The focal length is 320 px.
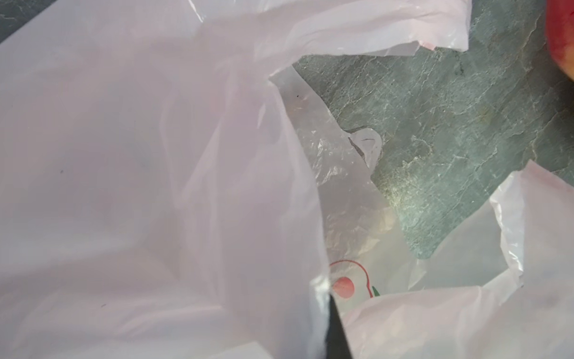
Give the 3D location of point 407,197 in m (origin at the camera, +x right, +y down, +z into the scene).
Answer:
(0.120, 0.015, 0.315)

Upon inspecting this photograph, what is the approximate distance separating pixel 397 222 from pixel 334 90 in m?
0.14

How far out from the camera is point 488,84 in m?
0.31

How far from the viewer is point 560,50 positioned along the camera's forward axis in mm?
137

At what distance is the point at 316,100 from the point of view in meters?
0.28

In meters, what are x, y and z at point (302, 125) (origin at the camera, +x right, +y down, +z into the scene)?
(0.014, -0.046, 0.282)

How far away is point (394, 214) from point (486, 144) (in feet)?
0.41

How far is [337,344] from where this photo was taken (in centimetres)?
7.2

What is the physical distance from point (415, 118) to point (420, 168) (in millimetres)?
47

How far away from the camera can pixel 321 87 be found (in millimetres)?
280

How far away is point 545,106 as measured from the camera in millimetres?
333

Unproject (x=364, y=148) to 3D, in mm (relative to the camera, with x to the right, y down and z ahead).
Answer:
(74, -29, 298)

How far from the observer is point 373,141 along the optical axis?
29.9 cm

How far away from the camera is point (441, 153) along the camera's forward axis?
0.32m

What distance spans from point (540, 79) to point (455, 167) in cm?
14.0

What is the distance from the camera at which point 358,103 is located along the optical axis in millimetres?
290

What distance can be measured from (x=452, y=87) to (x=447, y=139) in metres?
0.05
